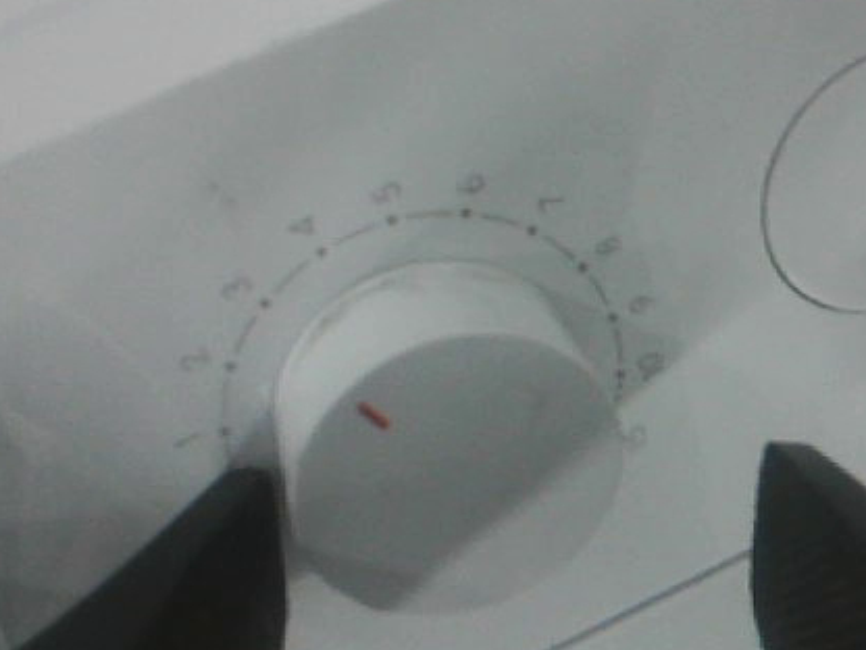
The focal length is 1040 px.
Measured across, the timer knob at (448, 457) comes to 0.036m.
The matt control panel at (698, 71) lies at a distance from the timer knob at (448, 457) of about 0.050m.
